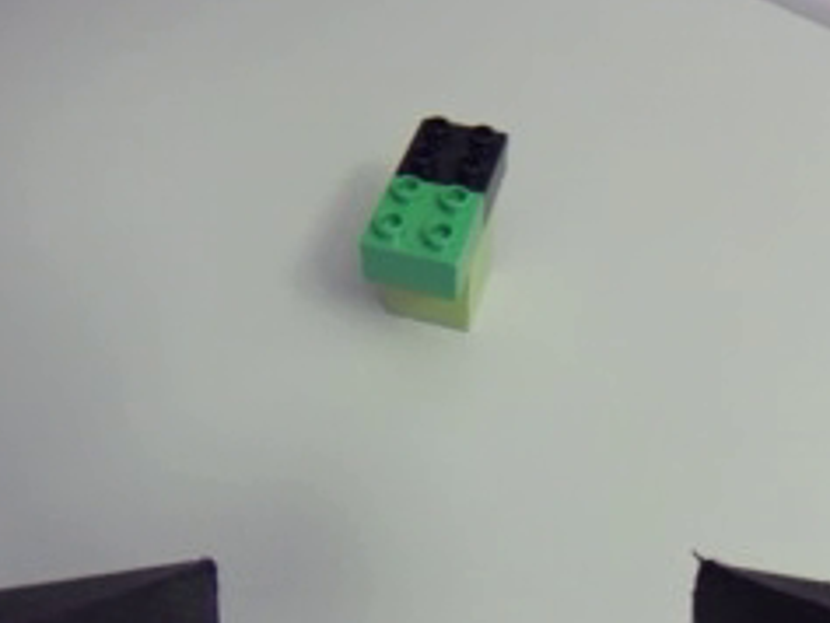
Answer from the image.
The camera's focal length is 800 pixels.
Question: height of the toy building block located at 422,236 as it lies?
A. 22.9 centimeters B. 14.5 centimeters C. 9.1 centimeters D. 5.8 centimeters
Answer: D

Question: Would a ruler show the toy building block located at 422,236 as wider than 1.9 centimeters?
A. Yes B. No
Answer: A

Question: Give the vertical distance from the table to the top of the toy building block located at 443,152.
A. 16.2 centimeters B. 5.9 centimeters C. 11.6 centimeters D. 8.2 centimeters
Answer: B

